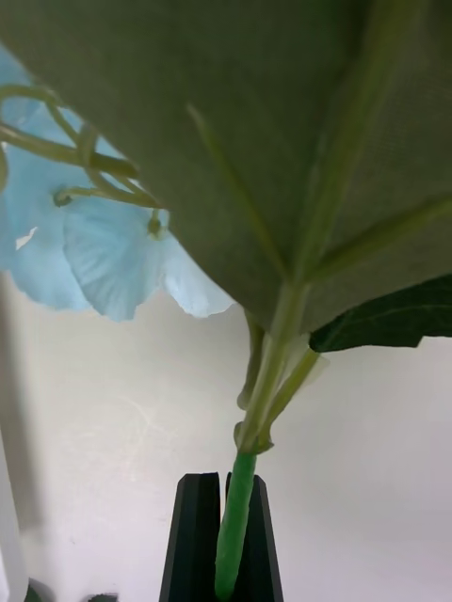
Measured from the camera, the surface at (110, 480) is 29 centimetres away.
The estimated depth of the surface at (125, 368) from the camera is 27 centimetres.
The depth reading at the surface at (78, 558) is 31 centimetres.
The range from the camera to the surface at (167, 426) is 28 centimetres.
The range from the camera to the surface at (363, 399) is 28 centimetres.
